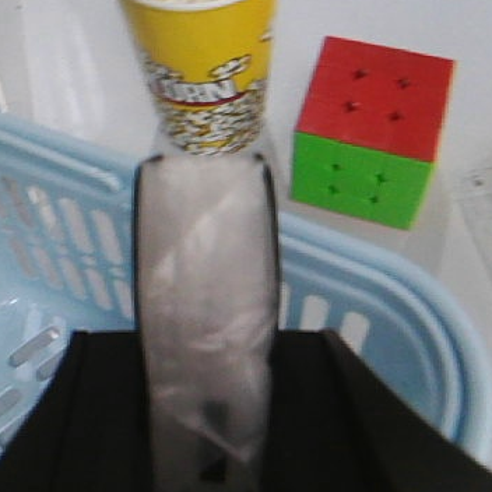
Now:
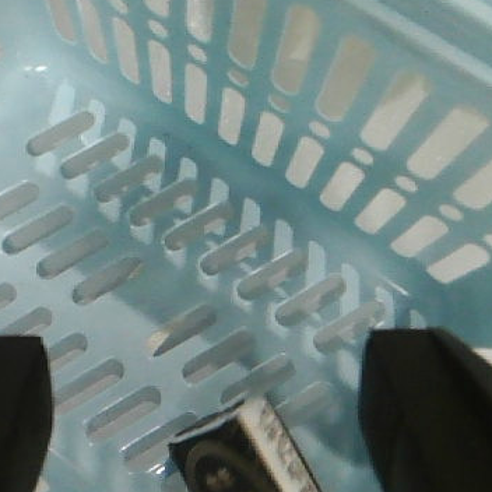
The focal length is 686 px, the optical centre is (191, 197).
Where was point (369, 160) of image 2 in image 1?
hidden
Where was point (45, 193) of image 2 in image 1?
[25, 395]
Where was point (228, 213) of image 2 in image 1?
hidden
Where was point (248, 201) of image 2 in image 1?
hidden
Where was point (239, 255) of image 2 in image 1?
hidden
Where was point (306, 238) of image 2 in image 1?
hidden
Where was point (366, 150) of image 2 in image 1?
hidden
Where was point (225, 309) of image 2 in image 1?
hidden
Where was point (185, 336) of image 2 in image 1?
out of view
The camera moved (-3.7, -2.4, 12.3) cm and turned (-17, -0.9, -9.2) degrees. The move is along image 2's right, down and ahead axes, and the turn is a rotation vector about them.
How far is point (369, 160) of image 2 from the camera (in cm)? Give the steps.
In image 1: hidden, so can't triangulate
Depth by eye ≈ 26.1 cm
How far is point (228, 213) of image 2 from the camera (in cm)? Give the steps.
In image 1: hidden, so can't triangulate
Depth by eye ≈ 34.5 cm
